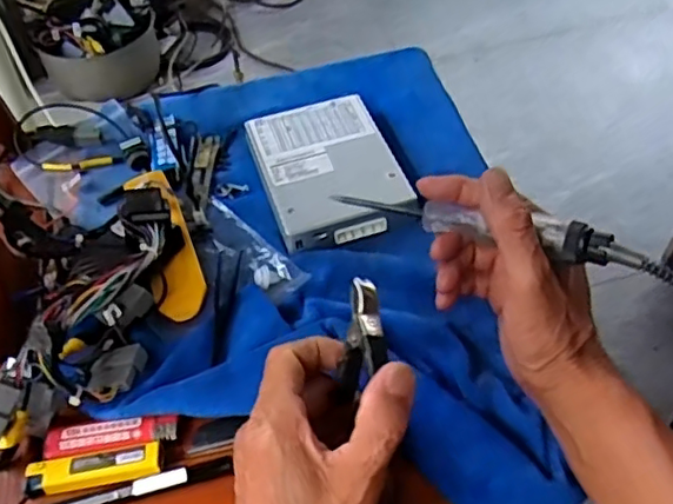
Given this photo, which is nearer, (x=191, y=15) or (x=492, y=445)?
(x=492, y=445)

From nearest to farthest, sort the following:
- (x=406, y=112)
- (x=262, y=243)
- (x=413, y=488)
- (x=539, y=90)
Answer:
1. (x=413, y=488)
2. (x=262, y=243)
3. (x=406, y=112)
4. (x=539, y=90)

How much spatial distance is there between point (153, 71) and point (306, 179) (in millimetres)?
884

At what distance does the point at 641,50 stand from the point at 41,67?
3.611 ft

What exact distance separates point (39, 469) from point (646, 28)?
127.8 cm

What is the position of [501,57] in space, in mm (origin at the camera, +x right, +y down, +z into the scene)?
(336, -396, 1407)

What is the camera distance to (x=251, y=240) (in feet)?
1.75

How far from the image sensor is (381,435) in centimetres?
33.2

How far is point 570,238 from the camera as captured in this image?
38.4 centimetres

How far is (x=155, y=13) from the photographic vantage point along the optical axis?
1282 millimetres

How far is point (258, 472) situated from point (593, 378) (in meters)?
0.18

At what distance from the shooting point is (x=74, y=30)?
3.737 feet

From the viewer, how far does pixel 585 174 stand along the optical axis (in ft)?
3.76

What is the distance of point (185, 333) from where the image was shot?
0.47m

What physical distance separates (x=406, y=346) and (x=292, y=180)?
0.520ft

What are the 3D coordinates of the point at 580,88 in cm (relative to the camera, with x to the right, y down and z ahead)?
(46.6, -31.1, 132.2)

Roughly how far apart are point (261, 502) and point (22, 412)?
16.9cm

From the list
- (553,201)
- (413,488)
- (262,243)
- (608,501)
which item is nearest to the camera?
(608,501)

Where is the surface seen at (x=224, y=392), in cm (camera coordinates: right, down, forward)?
(-7.0, 8.8, 43.4)

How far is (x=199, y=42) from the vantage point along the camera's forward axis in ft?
4.38

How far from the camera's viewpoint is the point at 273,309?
475 mm

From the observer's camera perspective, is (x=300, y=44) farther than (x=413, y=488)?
Yes

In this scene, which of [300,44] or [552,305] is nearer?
[552,305]
